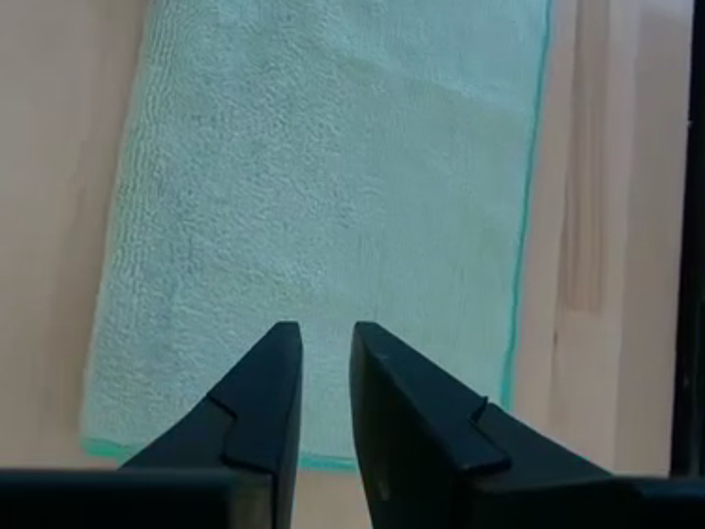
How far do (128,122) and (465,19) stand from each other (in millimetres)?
176

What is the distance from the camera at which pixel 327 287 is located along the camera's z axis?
0.27m

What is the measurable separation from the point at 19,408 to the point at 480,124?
24.1cm

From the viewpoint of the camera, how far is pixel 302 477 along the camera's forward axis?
0.841 feet

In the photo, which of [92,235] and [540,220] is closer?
[92,235]

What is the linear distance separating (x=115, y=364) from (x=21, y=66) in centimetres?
11.6

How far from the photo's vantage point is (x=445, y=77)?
0.30 metres

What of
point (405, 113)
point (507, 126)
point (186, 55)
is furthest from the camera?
point (507, 126)

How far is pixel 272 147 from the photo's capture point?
25.4 cm

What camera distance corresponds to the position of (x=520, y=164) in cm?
31.9

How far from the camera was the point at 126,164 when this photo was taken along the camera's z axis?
0.22 metres

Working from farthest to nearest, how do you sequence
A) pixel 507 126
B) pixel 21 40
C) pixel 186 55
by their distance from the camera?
1. pixel 507 126
2. pixel 186 55
3. pixel 21 40

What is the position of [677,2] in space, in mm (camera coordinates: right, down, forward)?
(192, -157, 383)

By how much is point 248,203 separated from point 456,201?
105 mm

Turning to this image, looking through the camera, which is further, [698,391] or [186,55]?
[698,391]

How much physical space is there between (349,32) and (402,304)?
0.13 meters

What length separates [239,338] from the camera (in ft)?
0.80

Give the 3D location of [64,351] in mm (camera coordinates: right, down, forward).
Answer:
(-106, 32, 212)

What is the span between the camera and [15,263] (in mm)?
205

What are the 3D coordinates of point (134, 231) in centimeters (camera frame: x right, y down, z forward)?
(-8.4, -1.3, 22.5)

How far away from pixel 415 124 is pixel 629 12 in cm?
16.6

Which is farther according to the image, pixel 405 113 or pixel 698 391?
pixel 698 391

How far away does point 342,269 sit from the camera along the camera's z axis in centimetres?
26.9
